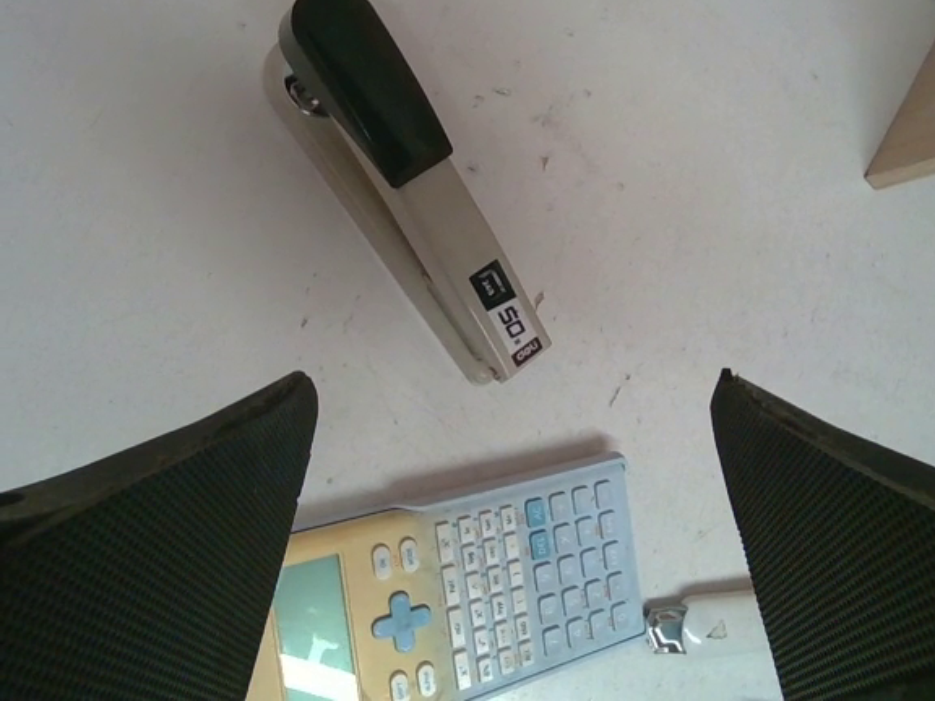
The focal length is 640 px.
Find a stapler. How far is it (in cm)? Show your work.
Position in the image: (341, 83)
Opposite edges: (292, 7), (518, 368)
Span in the image = sqrt((518 - 292)^2 + (368 - 7)^2) = 426 px
Physical span: about 13.9 cm
Depth = focal length * physical span / span in the image = 640 * 13.9 / 426 = 20.9 cm
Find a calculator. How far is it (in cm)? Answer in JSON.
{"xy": [463, 594], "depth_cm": 24.0}
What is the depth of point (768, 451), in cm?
11.8
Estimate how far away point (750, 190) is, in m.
0.331
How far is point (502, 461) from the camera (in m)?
0.266
